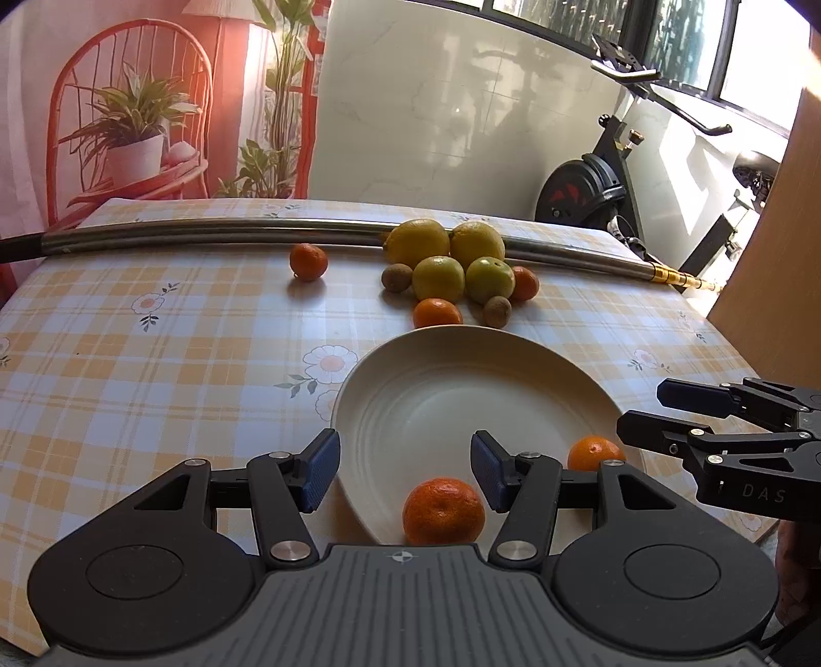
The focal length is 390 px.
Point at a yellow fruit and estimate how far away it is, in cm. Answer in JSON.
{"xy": [417, 239], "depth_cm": 35.4}
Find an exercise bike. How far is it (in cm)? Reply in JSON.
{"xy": [588, 193], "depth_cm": 117.3}
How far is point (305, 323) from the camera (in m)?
0.30
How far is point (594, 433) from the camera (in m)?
0.25
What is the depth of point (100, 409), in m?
0.19
